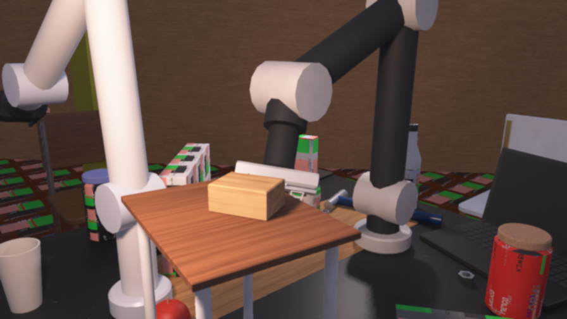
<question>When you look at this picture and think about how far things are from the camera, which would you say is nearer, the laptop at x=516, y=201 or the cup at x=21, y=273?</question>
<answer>the cup</answer>
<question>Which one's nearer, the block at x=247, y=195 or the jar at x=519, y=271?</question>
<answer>the block</answer>
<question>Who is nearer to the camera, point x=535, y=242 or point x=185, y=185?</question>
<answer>point x=185, y=185</answer>
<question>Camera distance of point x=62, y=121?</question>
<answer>2044 millimeters</answer>
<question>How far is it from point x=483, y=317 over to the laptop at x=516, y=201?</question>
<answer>434 millimeters</answer>
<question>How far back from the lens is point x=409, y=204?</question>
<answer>912 millimeters</answer>
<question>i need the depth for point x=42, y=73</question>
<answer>728 millimeters</answer>
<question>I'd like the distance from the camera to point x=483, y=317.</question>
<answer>647 millimeters</answer>
